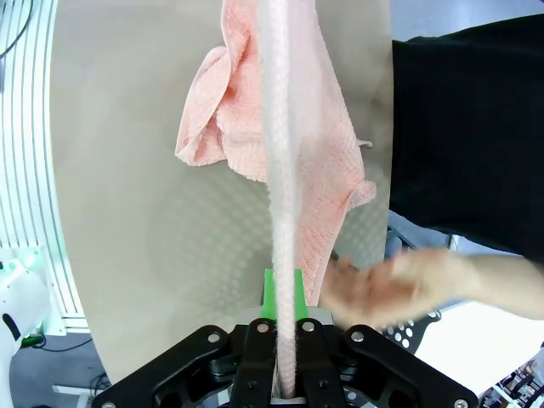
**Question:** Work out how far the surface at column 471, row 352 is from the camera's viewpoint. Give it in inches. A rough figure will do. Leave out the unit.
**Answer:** 32

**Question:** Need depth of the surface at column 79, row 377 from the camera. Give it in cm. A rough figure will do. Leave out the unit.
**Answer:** 149

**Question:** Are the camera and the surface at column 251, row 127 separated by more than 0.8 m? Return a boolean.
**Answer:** false

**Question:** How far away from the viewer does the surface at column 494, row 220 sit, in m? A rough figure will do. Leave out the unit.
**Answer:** 0.37

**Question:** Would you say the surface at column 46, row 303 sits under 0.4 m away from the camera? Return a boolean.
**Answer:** false

